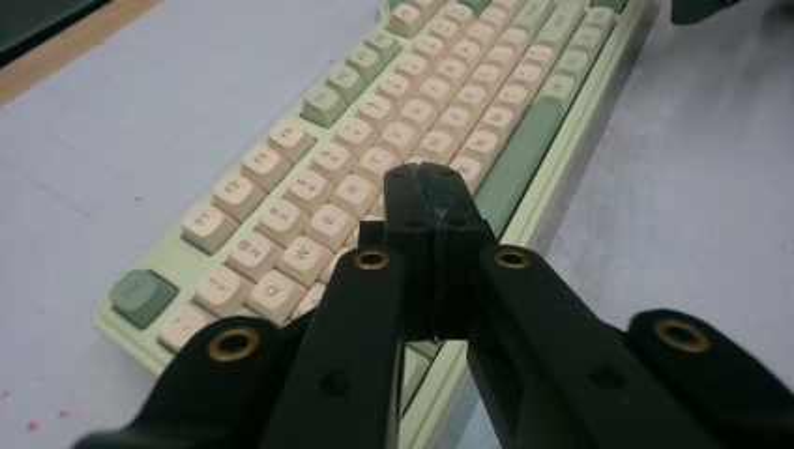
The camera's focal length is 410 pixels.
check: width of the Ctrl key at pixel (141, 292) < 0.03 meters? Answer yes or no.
Yes.
